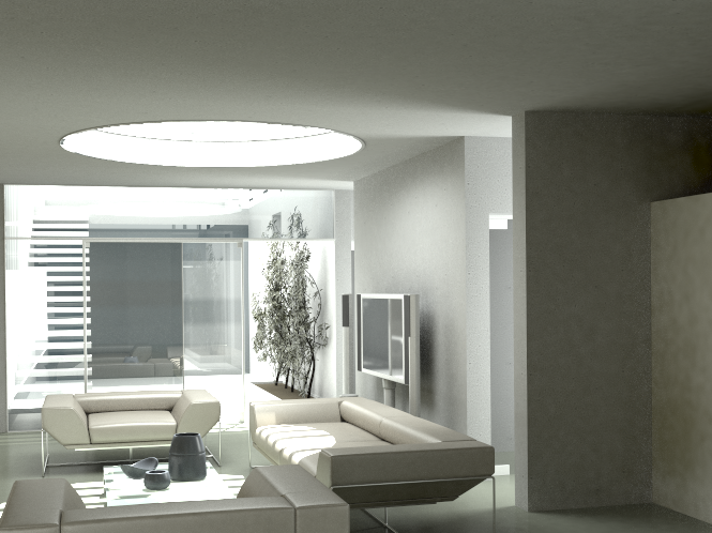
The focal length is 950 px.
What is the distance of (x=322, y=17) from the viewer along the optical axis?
13.7 feet

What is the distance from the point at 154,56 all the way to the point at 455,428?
4.11 m

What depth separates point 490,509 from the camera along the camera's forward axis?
6.45 meters

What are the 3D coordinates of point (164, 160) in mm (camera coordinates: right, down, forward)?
(-1787, -991, 8845)

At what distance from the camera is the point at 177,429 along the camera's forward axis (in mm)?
7989

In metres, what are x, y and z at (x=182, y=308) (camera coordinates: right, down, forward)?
(-1.97, 0.48, 10.70)

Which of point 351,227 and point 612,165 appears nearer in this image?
point 612,165

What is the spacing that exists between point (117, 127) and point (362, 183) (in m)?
2.80

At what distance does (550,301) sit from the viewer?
255 inches

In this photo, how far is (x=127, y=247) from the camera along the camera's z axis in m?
10.6

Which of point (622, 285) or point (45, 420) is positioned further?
point (45, 420)

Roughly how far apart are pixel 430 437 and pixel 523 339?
101 cm

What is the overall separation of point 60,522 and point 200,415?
13.7 feet

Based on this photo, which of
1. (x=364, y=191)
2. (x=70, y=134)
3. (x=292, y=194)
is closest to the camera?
(x=70, y=134)

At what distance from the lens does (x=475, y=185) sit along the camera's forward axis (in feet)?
24.5

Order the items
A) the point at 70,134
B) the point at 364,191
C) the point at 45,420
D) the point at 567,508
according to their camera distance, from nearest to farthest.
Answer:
the point at 567,508 < the point at 70,134 < the point at 45,420 < the point at 364,191

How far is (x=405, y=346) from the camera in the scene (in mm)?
8108

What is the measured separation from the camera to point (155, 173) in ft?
31.4

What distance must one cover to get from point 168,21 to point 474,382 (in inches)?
164

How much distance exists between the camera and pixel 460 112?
6.48 m

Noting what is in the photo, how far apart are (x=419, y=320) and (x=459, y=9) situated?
390cm

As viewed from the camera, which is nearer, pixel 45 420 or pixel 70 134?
pixel 70 134

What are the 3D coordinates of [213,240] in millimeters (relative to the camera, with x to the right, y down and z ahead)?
(-1624, -298, 10796)
